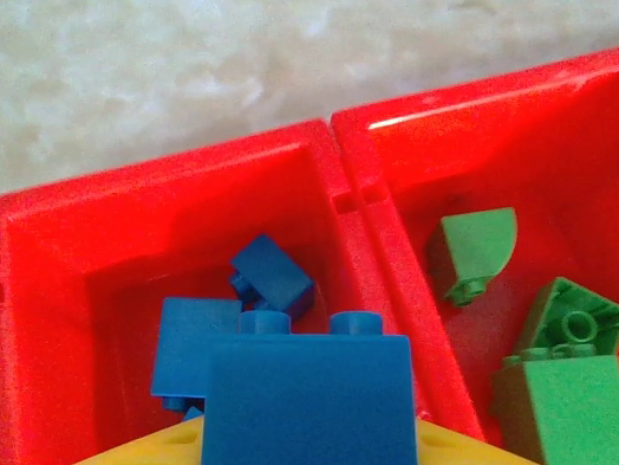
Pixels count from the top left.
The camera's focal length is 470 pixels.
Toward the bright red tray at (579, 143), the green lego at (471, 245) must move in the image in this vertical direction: up.
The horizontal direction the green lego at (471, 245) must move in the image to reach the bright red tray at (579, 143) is right.
